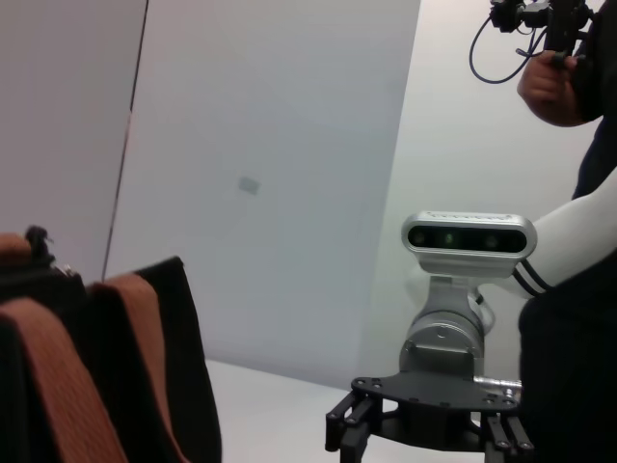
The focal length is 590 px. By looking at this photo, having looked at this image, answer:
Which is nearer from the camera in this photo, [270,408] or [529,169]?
[270,408]

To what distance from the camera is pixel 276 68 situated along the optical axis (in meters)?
0.86

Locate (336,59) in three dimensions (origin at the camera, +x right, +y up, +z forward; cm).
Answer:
(4.9, 24.9, 84.0)

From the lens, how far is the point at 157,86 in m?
0.89

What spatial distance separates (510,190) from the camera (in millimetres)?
1464

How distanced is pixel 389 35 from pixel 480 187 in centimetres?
74.6

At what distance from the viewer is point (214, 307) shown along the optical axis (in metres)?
0.88

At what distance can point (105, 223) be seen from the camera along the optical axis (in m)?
0.89

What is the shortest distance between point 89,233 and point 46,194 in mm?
122

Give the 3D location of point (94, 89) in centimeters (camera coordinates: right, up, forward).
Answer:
(-28.0, 19.6, 80.1)

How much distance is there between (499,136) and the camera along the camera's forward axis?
4.824 feet

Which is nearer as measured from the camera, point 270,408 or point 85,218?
point 270,408

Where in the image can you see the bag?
[173,367]

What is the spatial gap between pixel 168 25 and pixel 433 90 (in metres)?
0.82

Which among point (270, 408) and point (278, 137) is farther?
point (278, 137)

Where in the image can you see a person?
[569,87]

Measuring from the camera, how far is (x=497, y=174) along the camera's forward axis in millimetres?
1470

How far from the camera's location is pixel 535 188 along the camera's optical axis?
1.45 metres
